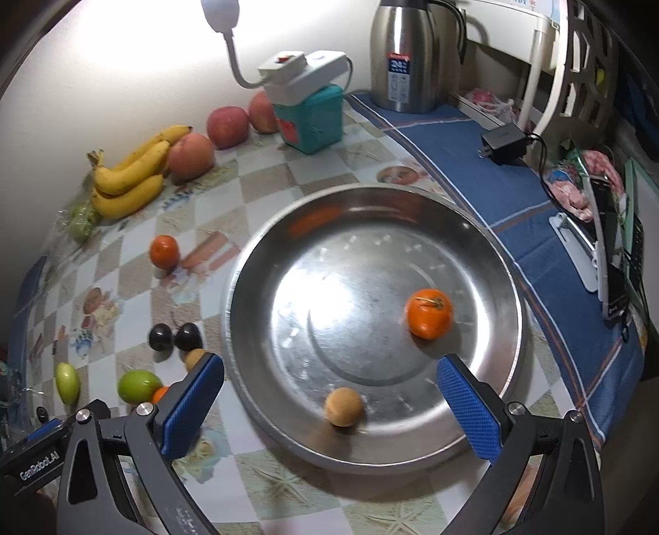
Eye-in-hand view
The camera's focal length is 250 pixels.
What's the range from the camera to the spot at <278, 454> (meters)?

Approximately 0.154 meters

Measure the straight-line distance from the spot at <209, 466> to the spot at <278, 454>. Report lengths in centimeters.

Approximately 6.4 centimeters

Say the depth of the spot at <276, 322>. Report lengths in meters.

Approximately 0.204 meters

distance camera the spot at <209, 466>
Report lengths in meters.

Approximately 0.149 meters

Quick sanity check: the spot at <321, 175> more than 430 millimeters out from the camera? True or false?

False

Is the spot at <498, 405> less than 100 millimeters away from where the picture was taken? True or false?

True

